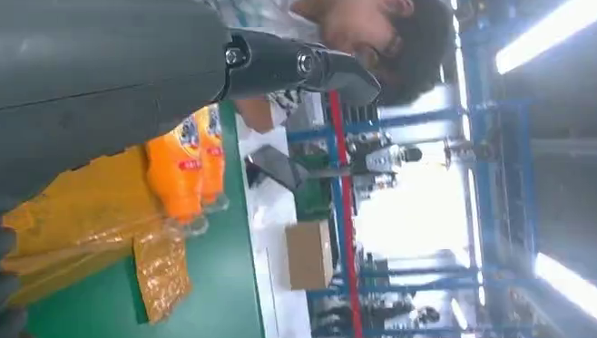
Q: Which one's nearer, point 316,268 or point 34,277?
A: point 34,277
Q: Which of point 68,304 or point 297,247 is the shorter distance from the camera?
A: point 68,304
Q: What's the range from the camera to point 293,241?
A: 118.0 cm
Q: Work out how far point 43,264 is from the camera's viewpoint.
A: 33.8 cm
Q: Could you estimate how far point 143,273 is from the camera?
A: 47.3 cm
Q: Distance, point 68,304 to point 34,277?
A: 5.2 cm
